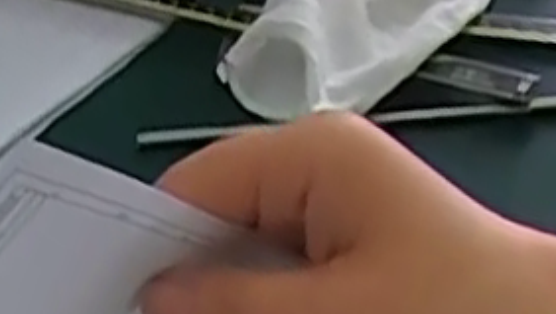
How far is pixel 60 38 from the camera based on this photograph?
53.9 cm

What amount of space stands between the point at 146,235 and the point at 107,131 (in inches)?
8.12

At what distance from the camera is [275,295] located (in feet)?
0.94

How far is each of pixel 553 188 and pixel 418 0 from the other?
0.311ft

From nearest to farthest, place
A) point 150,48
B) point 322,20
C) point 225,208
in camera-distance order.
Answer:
1. point 225,208
2. point 322,20
3. point 150,48

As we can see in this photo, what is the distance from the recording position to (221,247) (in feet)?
1.01

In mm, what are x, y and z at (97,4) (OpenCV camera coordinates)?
(-81, -68, 557)

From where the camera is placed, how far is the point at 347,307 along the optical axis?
0.28m

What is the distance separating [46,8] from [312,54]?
16.6 centimetres

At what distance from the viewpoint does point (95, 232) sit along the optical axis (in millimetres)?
283

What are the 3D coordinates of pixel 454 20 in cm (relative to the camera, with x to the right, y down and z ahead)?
(7.1, -5.5, 48.9)

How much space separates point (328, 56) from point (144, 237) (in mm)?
184

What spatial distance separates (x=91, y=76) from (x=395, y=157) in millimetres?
249

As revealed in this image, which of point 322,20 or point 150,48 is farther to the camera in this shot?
point 150,48

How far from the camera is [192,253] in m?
0.31

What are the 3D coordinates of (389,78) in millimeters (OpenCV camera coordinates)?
(43, -31, 473)

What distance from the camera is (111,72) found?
1.703 feet

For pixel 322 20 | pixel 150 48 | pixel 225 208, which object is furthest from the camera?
pixel 150 48

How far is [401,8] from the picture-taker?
0.50 metres

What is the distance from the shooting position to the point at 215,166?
29.3 centimetres

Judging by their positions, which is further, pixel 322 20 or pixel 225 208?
pixel 322 20
